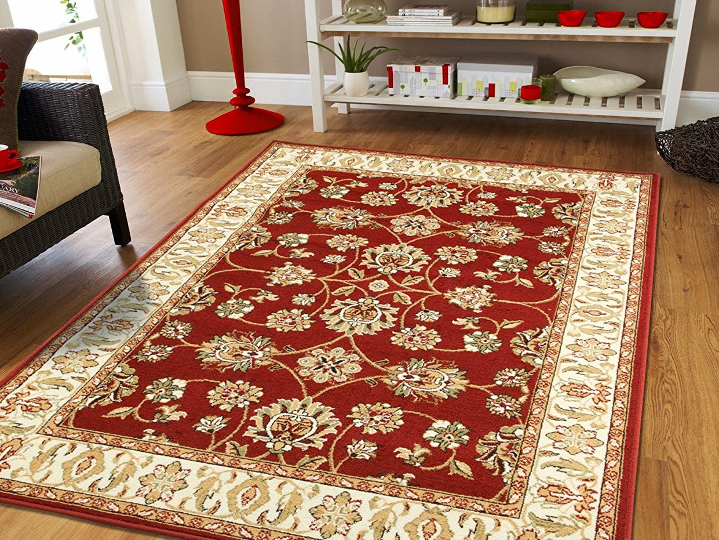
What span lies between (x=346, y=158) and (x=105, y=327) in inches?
62.6

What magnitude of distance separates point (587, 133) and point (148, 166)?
2193 millimetres

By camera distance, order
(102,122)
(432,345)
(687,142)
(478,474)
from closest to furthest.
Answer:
1. (478,474)
2. (432,345)
3. (102,122)
4. (687,142)

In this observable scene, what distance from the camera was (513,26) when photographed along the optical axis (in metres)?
3.46

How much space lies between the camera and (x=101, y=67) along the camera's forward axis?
4272 mm

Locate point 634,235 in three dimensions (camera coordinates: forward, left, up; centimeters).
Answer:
(269, -99, 12)

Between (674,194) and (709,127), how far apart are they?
1.48 ft

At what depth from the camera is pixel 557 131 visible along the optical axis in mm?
3833

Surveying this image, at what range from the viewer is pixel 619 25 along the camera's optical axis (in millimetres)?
3447

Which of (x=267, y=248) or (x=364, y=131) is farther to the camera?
(x=364, y=131)

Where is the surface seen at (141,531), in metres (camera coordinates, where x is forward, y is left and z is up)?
(1.57, 0.47, -0.56)

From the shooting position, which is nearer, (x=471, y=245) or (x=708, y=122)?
(x=471, y=245)

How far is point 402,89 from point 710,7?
1490 millimetres

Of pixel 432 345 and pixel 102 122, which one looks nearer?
pixel 432 345

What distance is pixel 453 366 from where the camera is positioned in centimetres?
204

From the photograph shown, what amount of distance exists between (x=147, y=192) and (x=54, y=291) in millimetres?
883

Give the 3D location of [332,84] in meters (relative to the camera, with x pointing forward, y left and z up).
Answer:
(4.05, 0.14, 1.00)

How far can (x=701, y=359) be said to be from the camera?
2.02m

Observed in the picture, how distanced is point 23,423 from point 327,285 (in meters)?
1.01

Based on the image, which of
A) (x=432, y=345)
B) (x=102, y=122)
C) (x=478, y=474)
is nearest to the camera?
(x=478, y=474)

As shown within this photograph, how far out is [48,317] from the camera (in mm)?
2368

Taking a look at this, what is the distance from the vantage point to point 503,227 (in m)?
2.81

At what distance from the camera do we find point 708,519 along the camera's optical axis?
1.54 m
